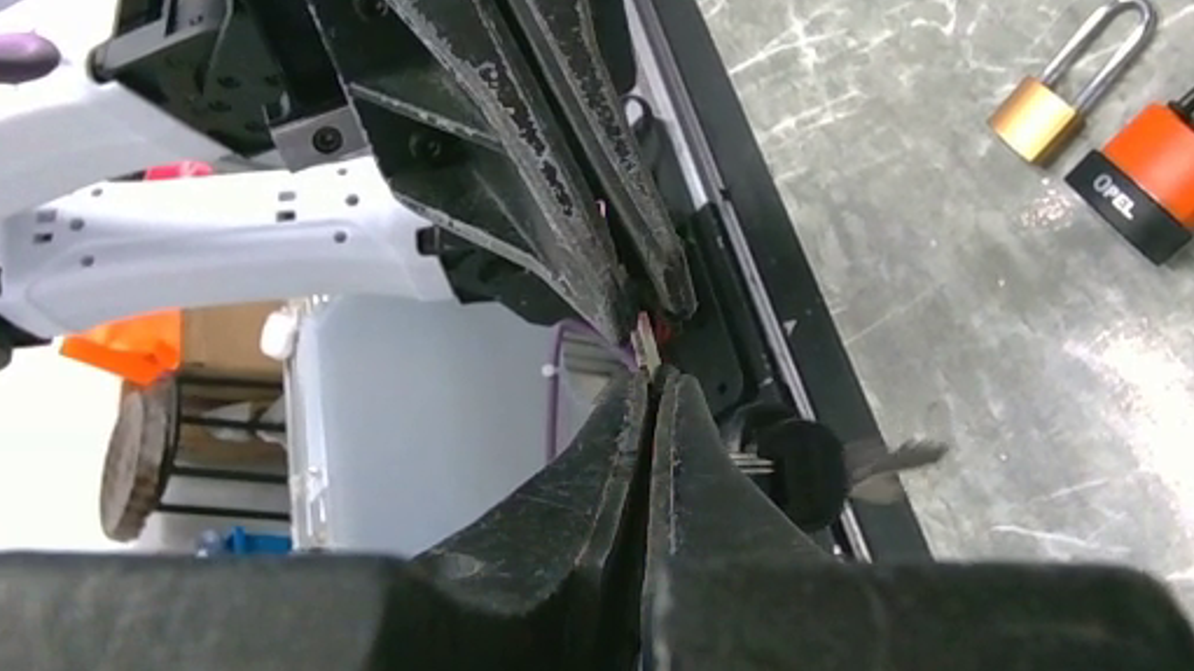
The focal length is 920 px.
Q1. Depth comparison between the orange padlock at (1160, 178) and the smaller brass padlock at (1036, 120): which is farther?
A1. The smaller brass padlock

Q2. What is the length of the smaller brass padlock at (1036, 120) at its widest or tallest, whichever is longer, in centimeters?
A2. About 7.4cm

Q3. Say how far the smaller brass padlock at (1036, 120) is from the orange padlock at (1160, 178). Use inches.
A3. About 2.5in

